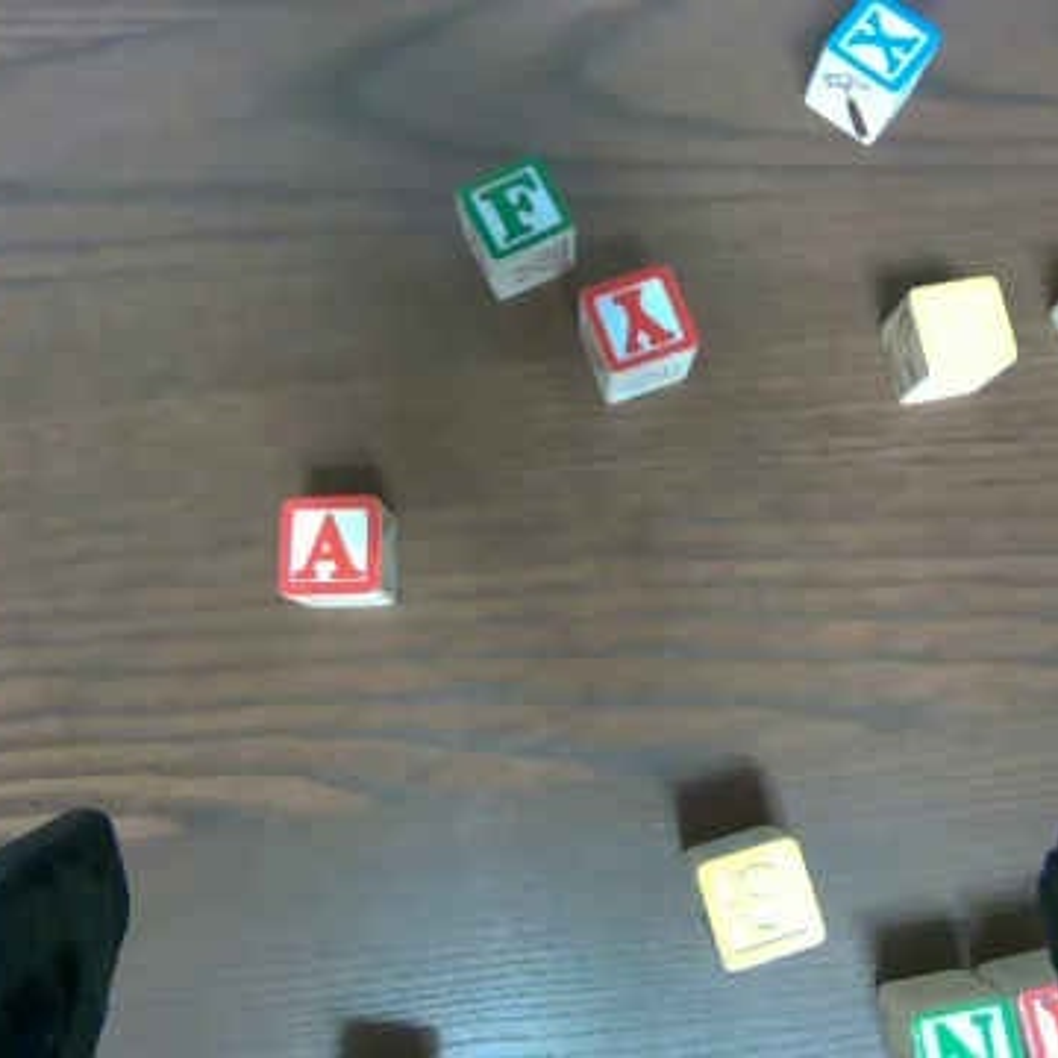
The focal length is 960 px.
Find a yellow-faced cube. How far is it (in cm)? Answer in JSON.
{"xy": [753, 894], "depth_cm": 26.9}
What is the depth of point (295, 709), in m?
0.31
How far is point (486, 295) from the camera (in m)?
0.33
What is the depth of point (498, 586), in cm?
31.5
